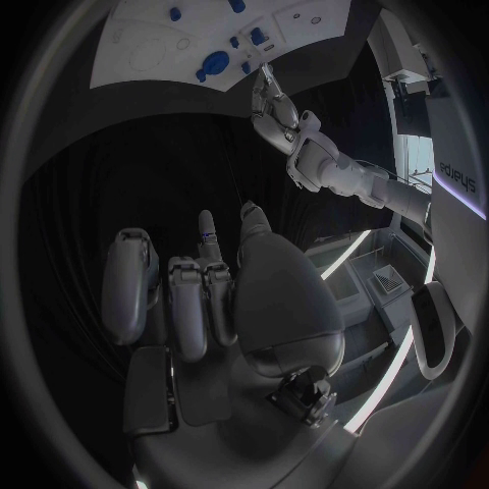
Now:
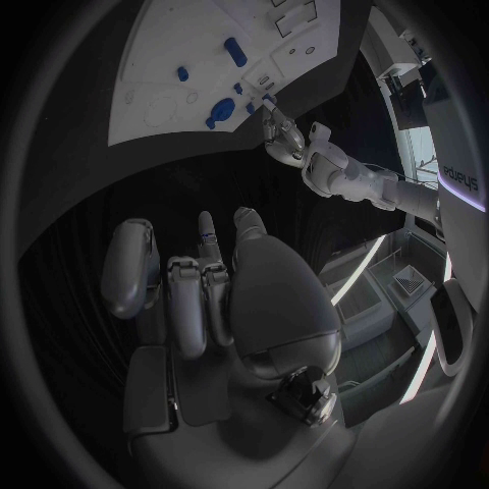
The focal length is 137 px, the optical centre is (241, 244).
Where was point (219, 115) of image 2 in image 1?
[211, 68]
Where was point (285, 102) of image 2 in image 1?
[283, 72]
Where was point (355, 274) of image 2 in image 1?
[336, 263]
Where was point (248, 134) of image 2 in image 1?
[241, 100]
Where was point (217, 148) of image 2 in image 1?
[207, 108]
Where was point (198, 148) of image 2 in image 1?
[186, 104]
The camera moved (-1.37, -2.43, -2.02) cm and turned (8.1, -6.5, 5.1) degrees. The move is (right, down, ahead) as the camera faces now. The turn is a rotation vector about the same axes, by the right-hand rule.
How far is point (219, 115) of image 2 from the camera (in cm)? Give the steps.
In image 1: (211, 68)
Lens distortion: too large to triangulate
Depth ≈ 26.2 cm
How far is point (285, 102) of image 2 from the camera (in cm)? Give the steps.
In image 1: (283, 72)
Lens distortion: too large to triangulate
Depth ≈ 37.7 cm
